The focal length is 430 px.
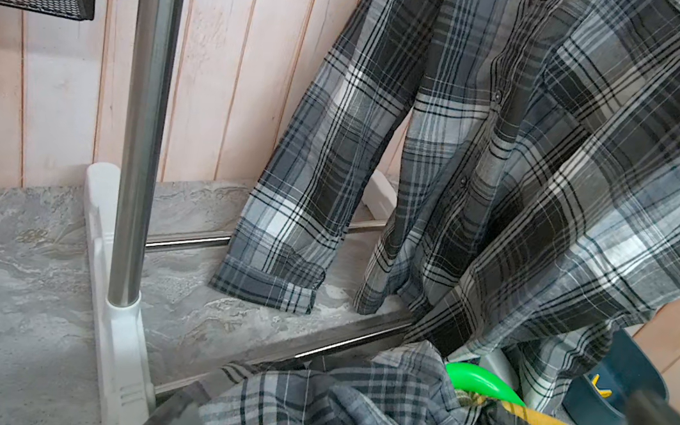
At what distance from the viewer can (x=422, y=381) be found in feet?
0.96

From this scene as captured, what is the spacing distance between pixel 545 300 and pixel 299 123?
1.040 ft

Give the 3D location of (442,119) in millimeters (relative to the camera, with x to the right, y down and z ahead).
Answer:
(108, -90, 426)

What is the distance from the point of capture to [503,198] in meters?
0.41

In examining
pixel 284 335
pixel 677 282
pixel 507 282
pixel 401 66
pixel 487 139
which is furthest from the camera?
pixel 284 335

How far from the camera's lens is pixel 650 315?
305 millimetres

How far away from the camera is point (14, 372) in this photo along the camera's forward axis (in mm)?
408

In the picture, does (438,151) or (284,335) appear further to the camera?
(284,335)

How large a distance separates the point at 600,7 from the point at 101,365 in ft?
1.58

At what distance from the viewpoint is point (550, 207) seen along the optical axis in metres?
0.34

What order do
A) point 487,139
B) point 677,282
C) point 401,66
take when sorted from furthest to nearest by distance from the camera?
point 401,66 → point 487,139 → point 677,282

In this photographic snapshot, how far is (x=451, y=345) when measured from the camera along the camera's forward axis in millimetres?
472

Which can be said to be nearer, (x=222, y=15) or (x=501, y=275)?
(x=501, y=275)

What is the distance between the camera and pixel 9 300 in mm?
447

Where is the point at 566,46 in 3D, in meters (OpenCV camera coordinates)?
(0.190, -0.130, 0.322)

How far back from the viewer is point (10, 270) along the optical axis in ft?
1.53

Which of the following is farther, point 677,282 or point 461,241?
point 461,241

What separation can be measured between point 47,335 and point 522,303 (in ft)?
1.35

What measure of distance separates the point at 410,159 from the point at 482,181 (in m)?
0.08

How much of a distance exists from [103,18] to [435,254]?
0.42 m

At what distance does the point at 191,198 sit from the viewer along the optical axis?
0.61 m

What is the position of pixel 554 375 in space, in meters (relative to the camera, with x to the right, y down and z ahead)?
(0.223, 0.157, 0.428)

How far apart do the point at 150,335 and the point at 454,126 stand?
0.35m
